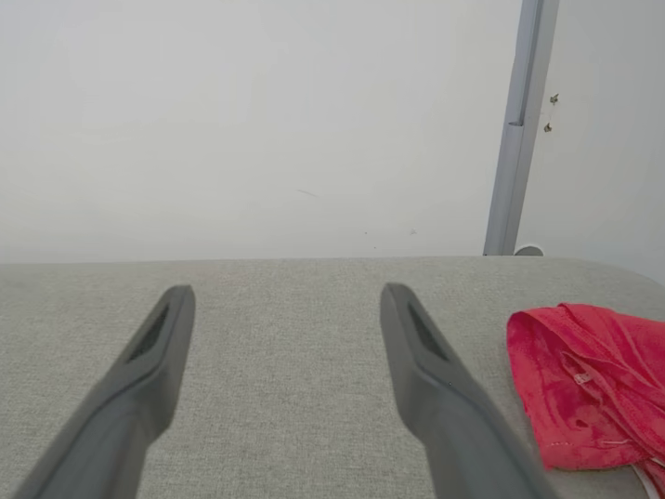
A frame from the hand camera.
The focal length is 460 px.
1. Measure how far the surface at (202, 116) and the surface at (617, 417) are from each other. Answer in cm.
Estimated: 52 cm.
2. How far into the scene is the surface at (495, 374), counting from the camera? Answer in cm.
33 cm.
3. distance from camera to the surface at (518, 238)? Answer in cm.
Its depth is about 72 cm.
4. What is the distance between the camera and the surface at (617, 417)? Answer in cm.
The depth is 27 cm.
